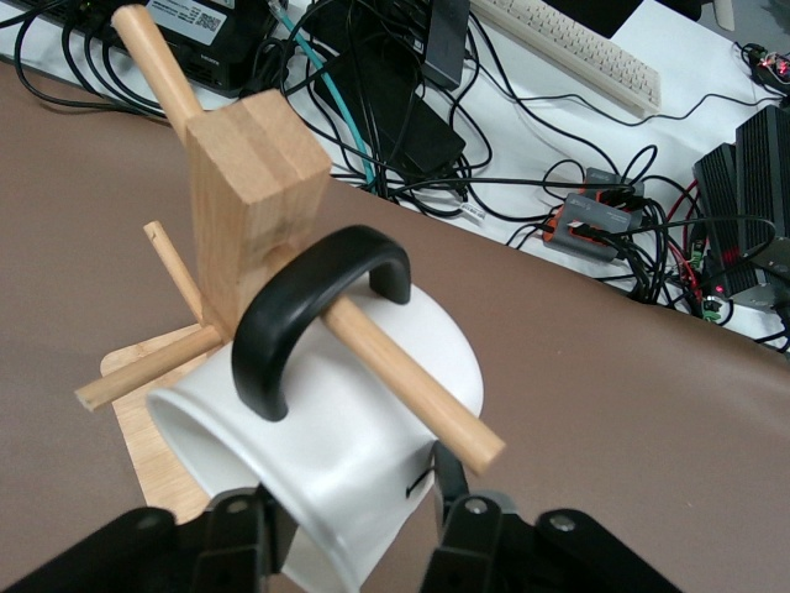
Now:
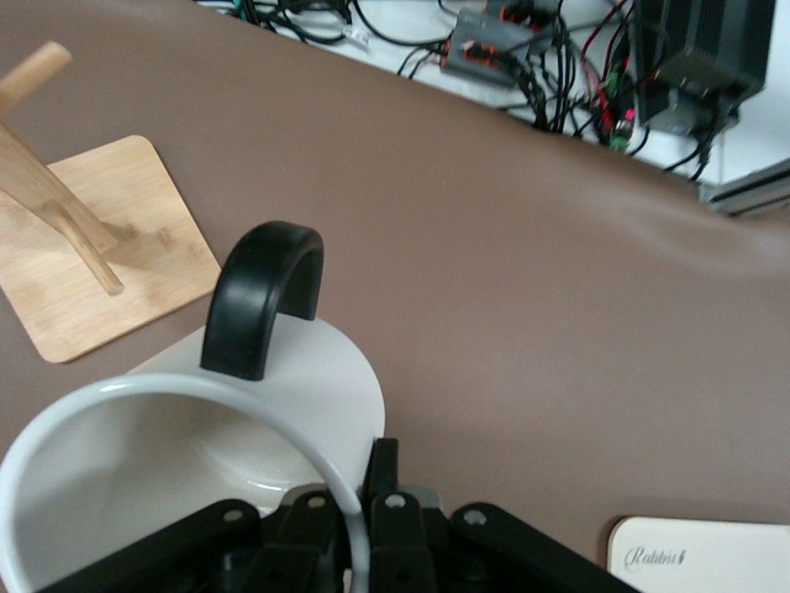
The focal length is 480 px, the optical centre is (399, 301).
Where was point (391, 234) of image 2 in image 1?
[512, 404]
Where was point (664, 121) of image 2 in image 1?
[749, 296]
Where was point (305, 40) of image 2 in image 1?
[425, 212]
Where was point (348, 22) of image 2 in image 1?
[464, 200]
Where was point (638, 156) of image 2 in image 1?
[727, 327]
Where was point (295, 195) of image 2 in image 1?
hidden
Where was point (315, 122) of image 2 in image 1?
[438, 290]
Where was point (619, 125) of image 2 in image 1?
[708, 299]
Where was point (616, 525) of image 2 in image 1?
out of view
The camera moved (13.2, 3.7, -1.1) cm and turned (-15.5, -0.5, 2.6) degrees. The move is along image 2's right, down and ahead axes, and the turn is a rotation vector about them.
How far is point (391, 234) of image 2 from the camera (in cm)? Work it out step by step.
In image 1: (512, 404)
Lens distortion: small
Corrected for the turn = (512, 404) rotated by (15.5, 0.5, -2.6) degrees = (516, 267)
Parallax in x = 516 - 391 = 125 px
Pixels from centre = 516 - 399 = 117 px
Depth = (focal length * move right - pixels from centre * move ahead) / parallax = (480 * 13.2 - 117 * (-1.1)) / 125 = (6336 - (-128.7)) / 125 = 6464.7 / 125 = 51.7 cm
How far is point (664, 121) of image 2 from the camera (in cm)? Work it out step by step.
In image 1: (749, 296)
Lens distortion: small
Corrected for the turn = (749, 296) rotated by (15.5, 0.5, -2.6) degrees = (768, 145)
Parallax in x = 768 - 664 = 104 px
Pixels from centre = 768 - 399 = 369 px
Depth = (focal length * move right - pixels from centre * move ahead) / parallax = (480 * 13.2 - 369 * (-1.1)) / 104 = (6336 - (-405.9)) / 104 = 6741.9 / 104 = 64.8 cm
